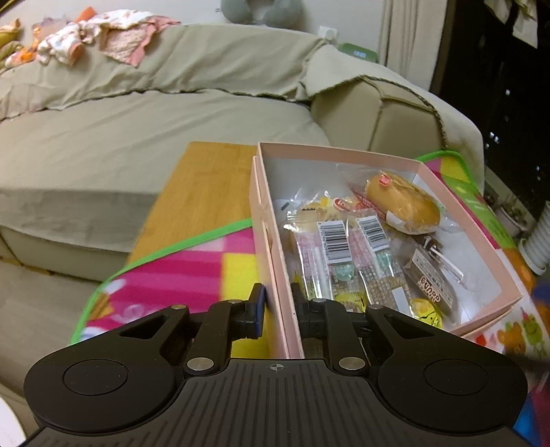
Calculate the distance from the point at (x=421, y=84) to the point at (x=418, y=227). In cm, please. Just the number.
71.1
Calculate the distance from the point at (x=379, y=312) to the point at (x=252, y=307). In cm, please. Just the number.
5.1
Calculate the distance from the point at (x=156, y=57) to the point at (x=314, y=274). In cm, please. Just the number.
99.2
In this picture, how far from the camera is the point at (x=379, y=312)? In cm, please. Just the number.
8.7
